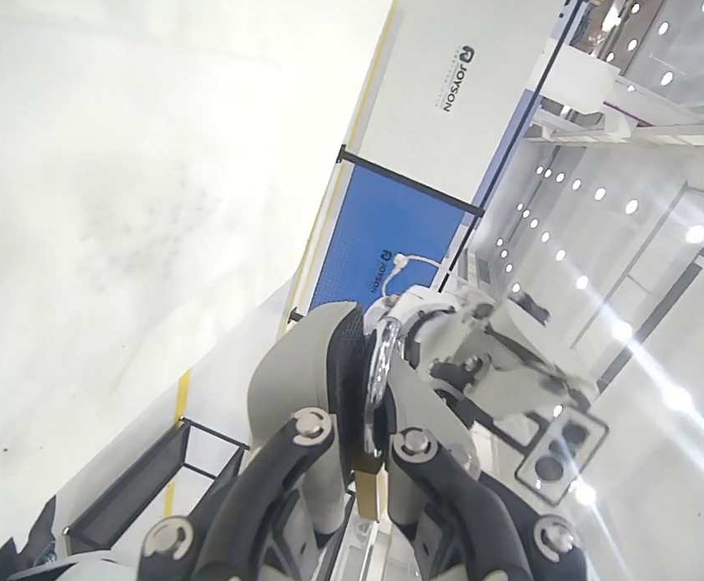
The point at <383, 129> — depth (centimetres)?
About 325.8 centimetres.
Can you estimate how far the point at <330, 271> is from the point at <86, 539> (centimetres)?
About 272.6 centimetres.
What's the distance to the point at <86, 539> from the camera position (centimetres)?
About 170.3 centimetres.
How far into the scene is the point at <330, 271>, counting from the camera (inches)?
About 151.7 inches.
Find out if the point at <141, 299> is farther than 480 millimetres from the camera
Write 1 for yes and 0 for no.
0
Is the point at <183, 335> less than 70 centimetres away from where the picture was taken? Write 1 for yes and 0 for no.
1
